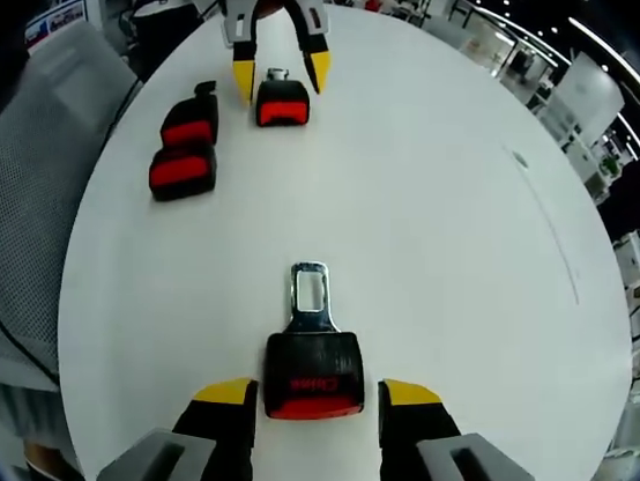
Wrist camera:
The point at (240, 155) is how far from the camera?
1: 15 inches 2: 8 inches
2
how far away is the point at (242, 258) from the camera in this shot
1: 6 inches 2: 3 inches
1
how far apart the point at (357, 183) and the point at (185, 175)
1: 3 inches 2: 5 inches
2
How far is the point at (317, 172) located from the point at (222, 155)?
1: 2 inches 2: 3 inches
2
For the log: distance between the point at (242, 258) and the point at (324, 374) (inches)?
4 inches
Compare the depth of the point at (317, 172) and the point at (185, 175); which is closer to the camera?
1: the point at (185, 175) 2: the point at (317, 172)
1
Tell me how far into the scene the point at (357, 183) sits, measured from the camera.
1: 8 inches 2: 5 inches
1
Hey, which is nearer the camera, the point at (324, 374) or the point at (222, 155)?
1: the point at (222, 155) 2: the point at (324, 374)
2
